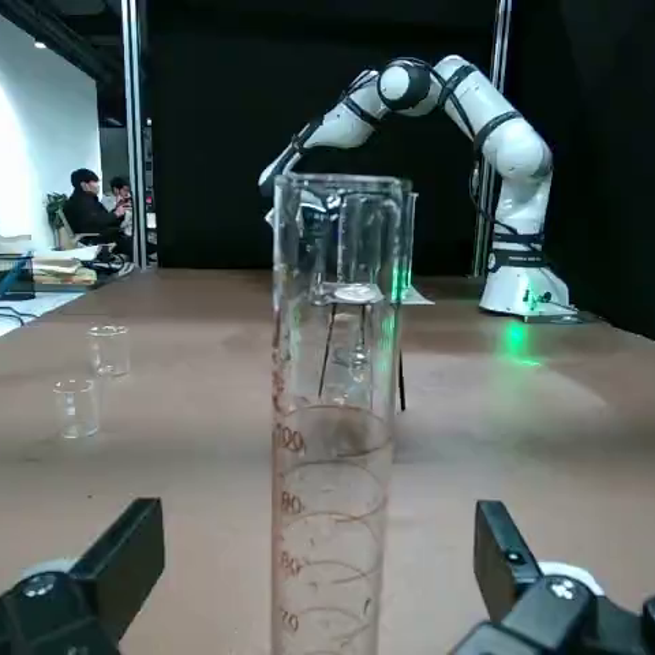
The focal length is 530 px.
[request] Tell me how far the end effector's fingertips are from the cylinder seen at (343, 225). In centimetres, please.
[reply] 9
